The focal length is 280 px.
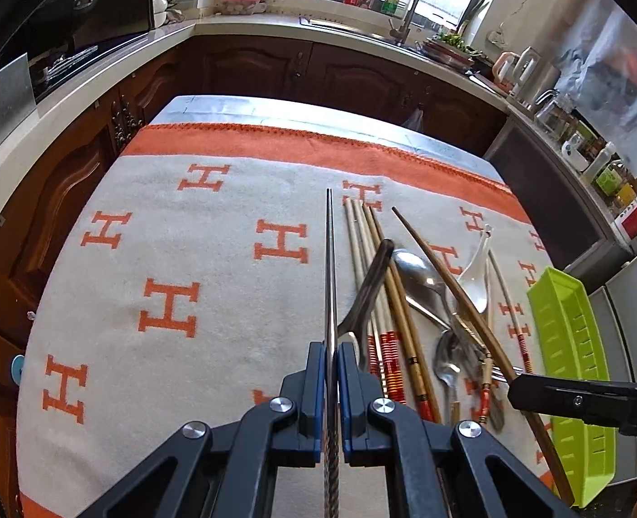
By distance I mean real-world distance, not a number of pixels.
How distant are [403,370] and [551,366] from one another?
0.206m

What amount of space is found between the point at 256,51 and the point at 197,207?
0.664 meters

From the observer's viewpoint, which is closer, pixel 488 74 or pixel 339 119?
pixel 339 119

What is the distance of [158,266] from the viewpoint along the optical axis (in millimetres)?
200

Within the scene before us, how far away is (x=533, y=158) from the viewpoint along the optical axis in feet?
2.191

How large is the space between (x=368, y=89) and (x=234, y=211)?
0.738m

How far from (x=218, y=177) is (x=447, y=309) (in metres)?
0.261

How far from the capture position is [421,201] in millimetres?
331

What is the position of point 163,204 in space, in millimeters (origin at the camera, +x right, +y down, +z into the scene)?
(-150, -55, 238)

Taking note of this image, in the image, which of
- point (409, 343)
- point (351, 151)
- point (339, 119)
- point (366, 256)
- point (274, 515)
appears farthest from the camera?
point (339, 119)

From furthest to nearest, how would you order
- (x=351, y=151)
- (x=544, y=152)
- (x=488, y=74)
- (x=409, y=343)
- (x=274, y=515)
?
(x=488, y=74), (x=544, y=152), (x=351, y=151), (x=409, y=343), (x=274, y=515)

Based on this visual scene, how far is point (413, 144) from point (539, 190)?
57.0 cm

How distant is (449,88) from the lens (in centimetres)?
73.0

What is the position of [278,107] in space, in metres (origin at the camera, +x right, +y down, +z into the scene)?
(-0.067, -0.251, 0.410)

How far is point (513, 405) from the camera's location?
9.9cm

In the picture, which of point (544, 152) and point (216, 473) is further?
point (544, 152)

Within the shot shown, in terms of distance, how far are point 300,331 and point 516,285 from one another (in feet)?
0.933

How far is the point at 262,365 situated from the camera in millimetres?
176

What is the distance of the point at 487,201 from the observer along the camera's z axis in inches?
15.46

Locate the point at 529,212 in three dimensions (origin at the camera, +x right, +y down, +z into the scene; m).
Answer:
(0.674, -0.166, 0.702)

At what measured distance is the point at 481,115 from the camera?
0.800m

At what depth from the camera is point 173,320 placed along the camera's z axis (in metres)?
0.179

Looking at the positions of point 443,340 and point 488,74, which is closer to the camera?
point 443,340
